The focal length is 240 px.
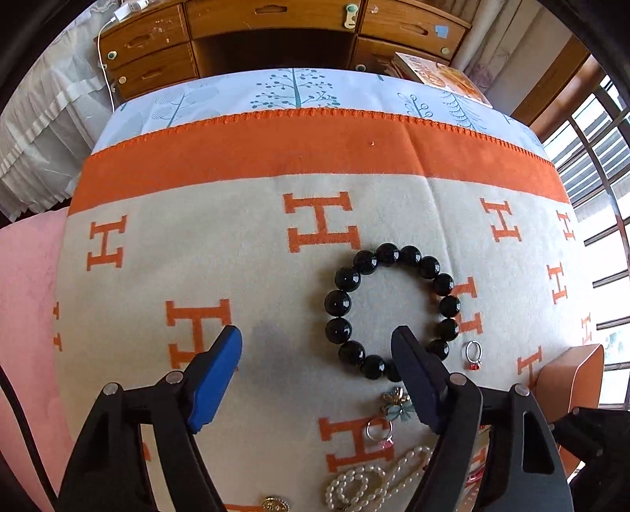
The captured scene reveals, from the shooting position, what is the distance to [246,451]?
0.379 ft

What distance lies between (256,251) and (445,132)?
21.8 cm

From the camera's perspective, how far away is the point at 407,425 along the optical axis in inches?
4.98

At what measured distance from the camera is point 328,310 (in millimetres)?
136

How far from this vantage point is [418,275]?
0.153 metres

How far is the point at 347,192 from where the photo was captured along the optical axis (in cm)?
16.5

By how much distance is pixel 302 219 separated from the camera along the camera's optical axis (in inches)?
6.16

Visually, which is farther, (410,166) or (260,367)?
(410,166)

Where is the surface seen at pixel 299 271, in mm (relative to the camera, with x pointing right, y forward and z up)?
(-8, 148, -3)

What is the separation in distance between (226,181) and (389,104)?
18.0 cm

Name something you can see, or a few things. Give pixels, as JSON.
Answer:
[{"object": "black bead bracelet", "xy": [389, 311]}]

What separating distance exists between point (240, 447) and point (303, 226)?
150mm

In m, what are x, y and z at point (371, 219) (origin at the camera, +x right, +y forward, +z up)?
(0.040, 0.160, 0.032)

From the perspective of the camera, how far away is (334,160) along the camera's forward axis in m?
0.171

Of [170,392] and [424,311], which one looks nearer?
[170,392]

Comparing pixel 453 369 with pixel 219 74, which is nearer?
pixel 453 369

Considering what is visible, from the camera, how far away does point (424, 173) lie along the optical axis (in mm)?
176

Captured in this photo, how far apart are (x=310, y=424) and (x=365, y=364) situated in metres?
0.050
